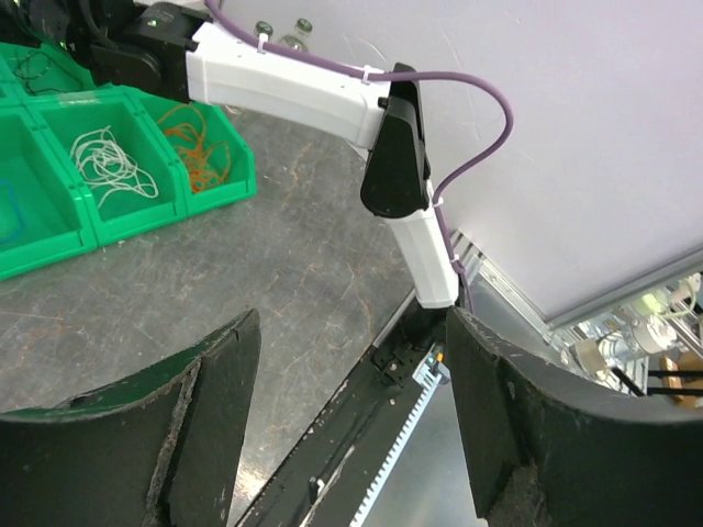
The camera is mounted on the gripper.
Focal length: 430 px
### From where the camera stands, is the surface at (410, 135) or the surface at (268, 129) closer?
the surface at (410, 135)

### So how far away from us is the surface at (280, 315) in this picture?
25.0 inches

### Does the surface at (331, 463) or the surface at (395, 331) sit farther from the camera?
the surface at (395, 331)

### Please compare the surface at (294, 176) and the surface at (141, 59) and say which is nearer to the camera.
the surface at (141, 59)

